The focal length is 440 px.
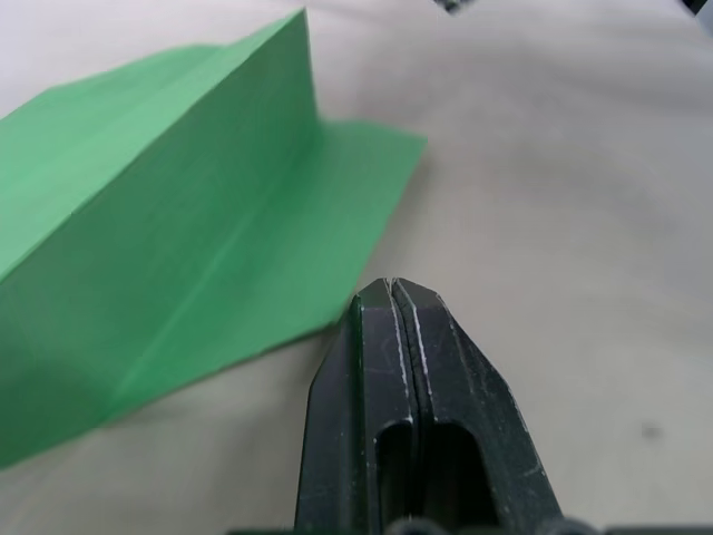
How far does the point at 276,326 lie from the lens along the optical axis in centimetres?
9.6

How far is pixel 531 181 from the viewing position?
0.146m

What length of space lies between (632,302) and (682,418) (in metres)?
0.031

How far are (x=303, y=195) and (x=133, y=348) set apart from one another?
0.190ft

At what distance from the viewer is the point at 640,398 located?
98mm

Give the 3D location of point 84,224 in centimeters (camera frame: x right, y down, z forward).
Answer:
(-4.7, -0.7, 7.5)

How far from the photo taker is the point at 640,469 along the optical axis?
88 mm

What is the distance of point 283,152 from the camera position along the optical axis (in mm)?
125

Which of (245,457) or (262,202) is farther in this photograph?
(262,202)

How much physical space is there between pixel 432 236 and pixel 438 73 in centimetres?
10.6

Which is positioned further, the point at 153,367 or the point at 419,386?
the point at 153,367

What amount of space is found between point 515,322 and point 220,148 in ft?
0.268

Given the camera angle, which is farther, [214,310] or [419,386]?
[214,310]

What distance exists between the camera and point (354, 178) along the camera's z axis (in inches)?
5.01

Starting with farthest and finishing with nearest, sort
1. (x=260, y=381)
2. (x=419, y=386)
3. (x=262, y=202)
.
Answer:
(x=262, y=202), (x=260, y=381), (x=419, y=386)

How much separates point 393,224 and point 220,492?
0.074 m

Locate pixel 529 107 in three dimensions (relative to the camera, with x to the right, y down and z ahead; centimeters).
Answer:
(7.1, -6.5, 17.8)

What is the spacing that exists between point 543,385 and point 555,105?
13.2 cm

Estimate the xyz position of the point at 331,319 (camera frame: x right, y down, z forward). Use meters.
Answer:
(-0.005, 0.012, 0.097)

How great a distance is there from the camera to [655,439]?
3.65 inches

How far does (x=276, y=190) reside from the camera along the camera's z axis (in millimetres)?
124

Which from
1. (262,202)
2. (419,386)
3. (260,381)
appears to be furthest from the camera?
(262,202)

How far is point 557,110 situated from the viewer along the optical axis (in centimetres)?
17.9
